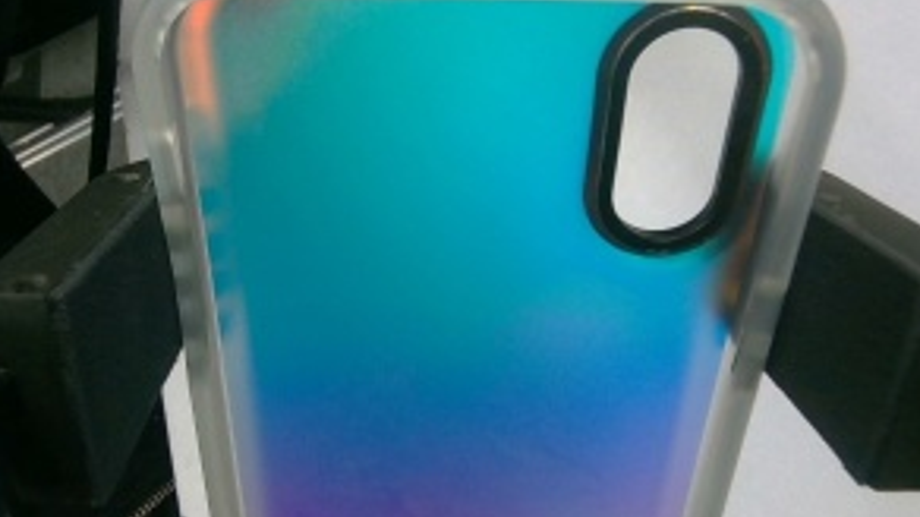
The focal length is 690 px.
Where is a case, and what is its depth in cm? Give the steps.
Position in the image: (448, 304)
Edge pixels: (174, 267), (792, 267)
Size in pixels = 792 − 174 = 618 px
Actual size ≈ 7.2 cm
Depth = focal length × actual size ÷ size in pixels = 690 × 7.2 ÷ 618 = 8.0 cm
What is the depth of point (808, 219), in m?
0.078
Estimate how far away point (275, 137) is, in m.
0.072
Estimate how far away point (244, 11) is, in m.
0.066
